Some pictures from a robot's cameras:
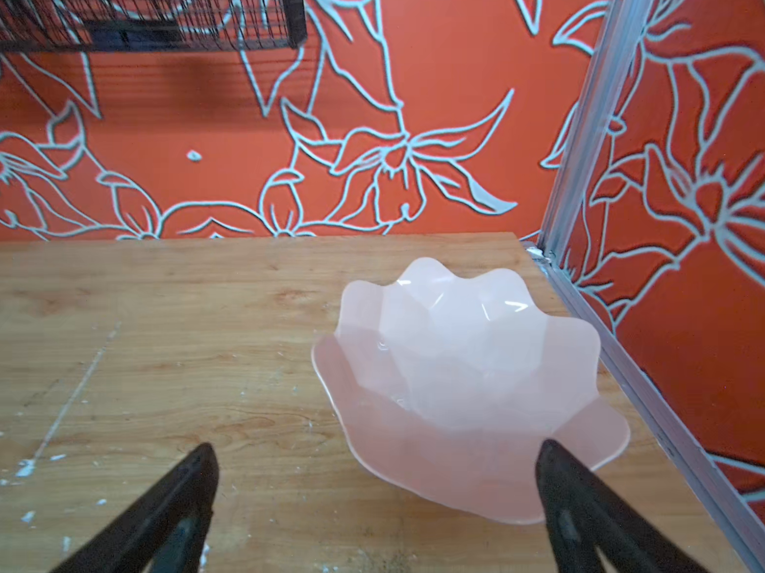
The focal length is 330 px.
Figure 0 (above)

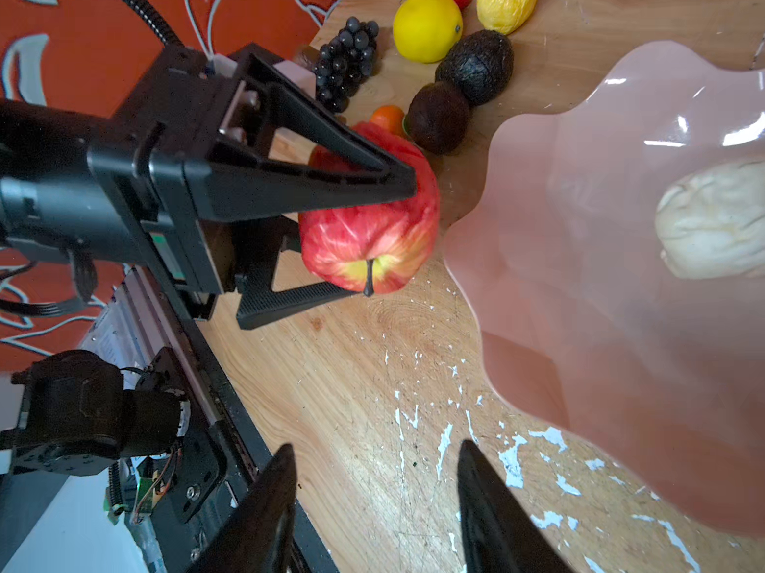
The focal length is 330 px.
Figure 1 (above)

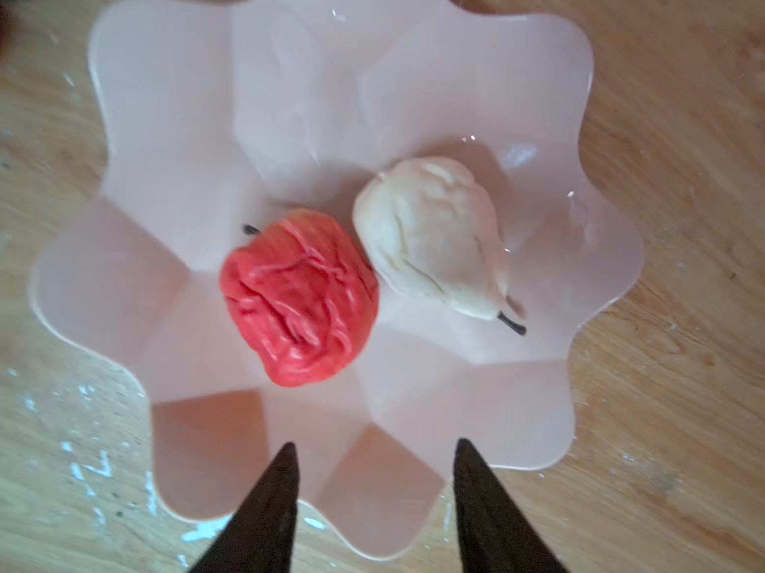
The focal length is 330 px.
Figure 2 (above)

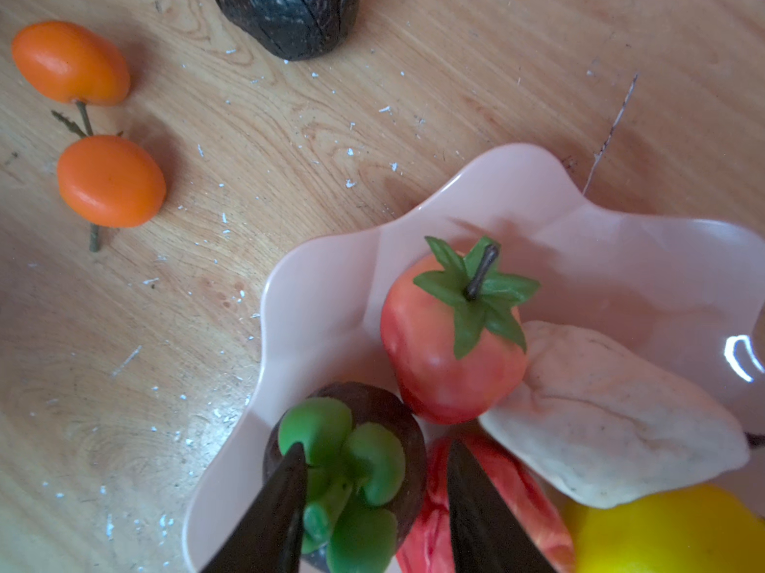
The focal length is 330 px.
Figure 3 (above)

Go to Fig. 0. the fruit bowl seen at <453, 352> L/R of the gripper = right
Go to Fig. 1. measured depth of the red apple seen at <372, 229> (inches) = 5.3
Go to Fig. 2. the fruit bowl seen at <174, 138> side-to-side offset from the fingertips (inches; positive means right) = -3.4
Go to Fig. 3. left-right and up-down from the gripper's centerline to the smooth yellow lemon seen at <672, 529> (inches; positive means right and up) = 4.3, -1.9
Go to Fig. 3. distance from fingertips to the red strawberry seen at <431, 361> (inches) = 1.4
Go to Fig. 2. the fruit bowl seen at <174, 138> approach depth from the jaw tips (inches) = 3.6
